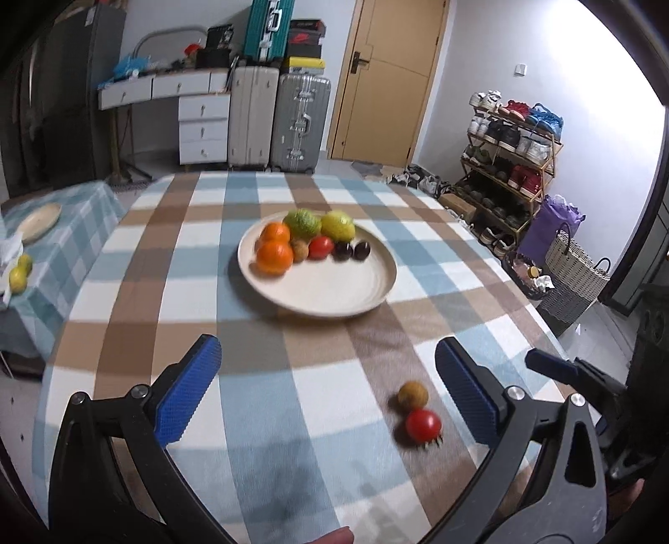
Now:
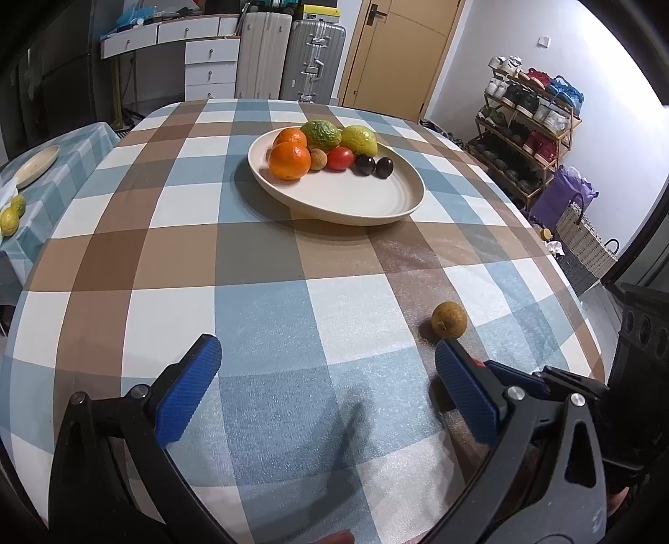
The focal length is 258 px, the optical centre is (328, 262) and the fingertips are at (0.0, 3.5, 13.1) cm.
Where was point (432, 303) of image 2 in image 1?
[400, 380]
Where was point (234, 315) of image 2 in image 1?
[236, 400]
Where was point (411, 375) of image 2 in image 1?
[379, 442]
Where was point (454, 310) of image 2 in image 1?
[416, 388]
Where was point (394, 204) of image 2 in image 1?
[370, 290]
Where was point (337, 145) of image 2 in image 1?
[317, 234]
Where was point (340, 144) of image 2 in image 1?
[320, 233]
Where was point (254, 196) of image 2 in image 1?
[245, 291]
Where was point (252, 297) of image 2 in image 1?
[249, 387]
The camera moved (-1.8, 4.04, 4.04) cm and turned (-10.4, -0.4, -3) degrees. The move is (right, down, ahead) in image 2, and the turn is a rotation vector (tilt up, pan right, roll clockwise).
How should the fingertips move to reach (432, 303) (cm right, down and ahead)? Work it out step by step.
Match in image 1: (400, 380)
Lens distortion: large, but it has little effect on this depth
Without the rotation = (400, 380) rotated by (10.4, 0.4, 3) degrees = (393, 331)
Disparity in x = 393 - 432 = -39 px
Pixels from centre = 393 - 328 = 65 px
Depth = (focal length · move right - pixels from centre · move ahead) / disparity = (258 · (-1.8) - 65 · 4.04) / (-39) = (-464.4 - 262.6) / (-39) = -727 / (-39) = 18.6 cm
Right of the camera ≈ 8.1 cm
Down from the camera ≈ 3.2 cm
Offset = (right, down, depth) - fingertips = (8.1, 3.2, 18.6) - (0.0, 3.5, 13.1) = (8.1, -0.3, 5.5) cm
Is that point where the fingertips would close? no
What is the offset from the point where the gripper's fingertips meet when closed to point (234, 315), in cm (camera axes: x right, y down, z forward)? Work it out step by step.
Match in image 1: (236, 400)
Lens distortion: too large to triangulate
Depth by eye ≈ 15.2 cm
Right of the camera ≈ -5.9 cm
Down from the camera ≈ 3.4 cm
Offset = (right, down, depth) - fingertips = (-5.9, 3.4, 15.2) - (0.0, 3.5, 13.1) = (-5.9, -0.1, 2.1) cm
Is that point where the fingertips would close? no
